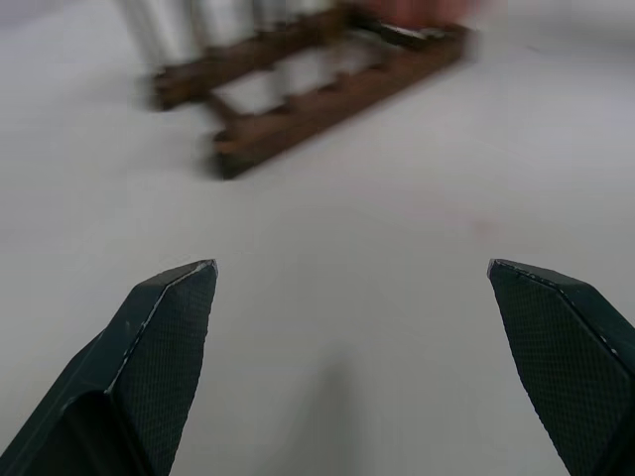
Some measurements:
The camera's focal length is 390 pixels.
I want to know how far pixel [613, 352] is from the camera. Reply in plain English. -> The depth of pixel [613, 352] is 6.0 centimetres.
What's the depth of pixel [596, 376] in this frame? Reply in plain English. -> Pixel [596, 376] appears at a camera distance of 6.3 centimetres.
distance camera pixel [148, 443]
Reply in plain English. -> Pixel [148, 443] appears at a camera distance of 6.3 centimetres.
